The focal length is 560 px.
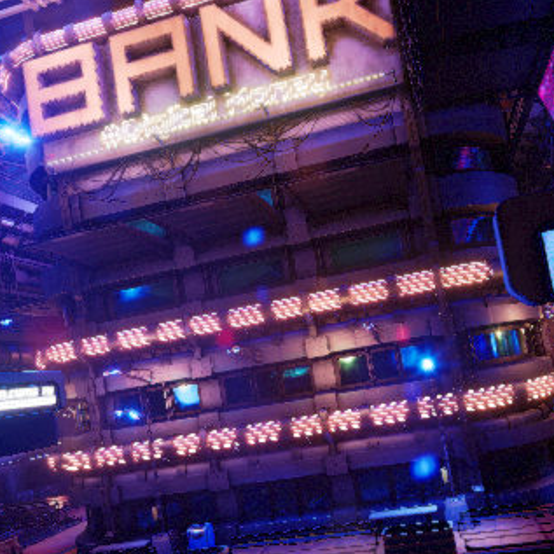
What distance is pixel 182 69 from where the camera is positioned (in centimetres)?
2377

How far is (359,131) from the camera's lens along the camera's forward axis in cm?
2310

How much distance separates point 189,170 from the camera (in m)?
25.0

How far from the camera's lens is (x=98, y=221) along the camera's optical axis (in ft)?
86.3

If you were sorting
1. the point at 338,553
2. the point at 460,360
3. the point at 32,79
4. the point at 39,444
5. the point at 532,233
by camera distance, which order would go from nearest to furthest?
the point at 532,233 → the point at 39,444 → the point at 338,553 → the point at 460,360 → the point at 32,79

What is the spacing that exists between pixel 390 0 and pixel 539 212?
21.6m

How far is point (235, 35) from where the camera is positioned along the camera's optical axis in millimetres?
23300

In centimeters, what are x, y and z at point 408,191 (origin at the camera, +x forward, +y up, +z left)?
(2203, 327, -524)

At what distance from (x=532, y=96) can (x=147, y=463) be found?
21.5m

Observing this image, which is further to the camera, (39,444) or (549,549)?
(549,549)

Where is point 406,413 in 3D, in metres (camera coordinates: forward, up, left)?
(20.10, -5.13, -4.89)

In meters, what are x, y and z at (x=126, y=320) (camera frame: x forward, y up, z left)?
(24.88, -2.02, 6.38)

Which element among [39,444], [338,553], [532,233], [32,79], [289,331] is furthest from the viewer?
[32,79]

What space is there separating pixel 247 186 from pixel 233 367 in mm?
7738

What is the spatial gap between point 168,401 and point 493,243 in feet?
49.7

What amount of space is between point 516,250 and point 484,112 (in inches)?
810

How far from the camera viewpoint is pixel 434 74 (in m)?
19.5

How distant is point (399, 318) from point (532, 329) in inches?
239

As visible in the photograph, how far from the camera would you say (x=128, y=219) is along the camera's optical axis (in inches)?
1030

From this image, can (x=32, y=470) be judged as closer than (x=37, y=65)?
No

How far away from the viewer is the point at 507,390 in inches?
770

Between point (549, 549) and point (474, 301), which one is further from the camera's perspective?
point (474, 301)

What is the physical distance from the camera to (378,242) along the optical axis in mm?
22921
